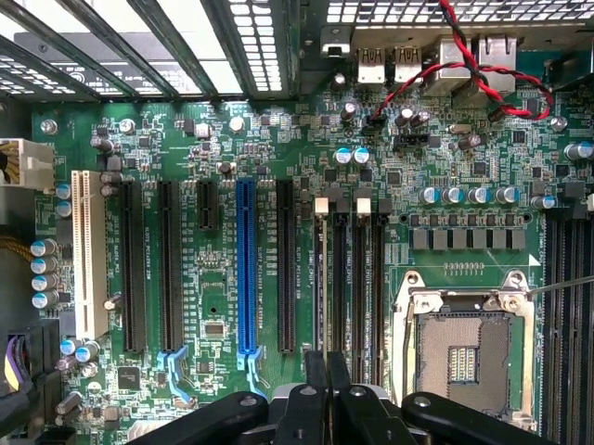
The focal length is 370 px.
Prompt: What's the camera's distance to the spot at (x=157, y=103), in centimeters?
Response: That's 19.4 centimeters.

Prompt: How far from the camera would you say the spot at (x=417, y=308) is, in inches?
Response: It's about 7.6 inches away.

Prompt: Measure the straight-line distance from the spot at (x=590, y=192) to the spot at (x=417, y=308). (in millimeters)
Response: I get 113 millimeters.

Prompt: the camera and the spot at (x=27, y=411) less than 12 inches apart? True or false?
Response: true

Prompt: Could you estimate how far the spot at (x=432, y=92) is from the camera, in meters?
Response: I'd estimate 0.185 meters.

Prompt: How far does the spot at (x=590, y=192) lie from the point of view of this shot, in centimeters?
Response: The depth is 19.4 centimeters.

